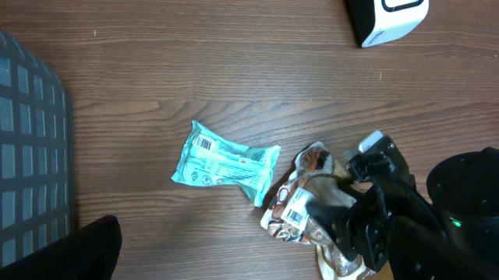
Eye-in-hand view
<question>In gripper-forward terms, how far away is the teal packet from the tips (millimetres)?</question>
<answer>211 mm.</answer>
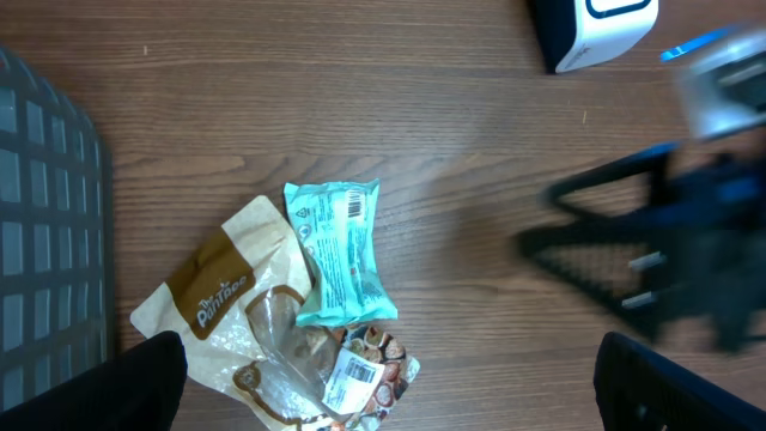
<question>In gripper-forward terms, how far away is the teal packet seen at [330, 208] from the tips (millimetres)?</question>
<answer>233 mm.</answer>
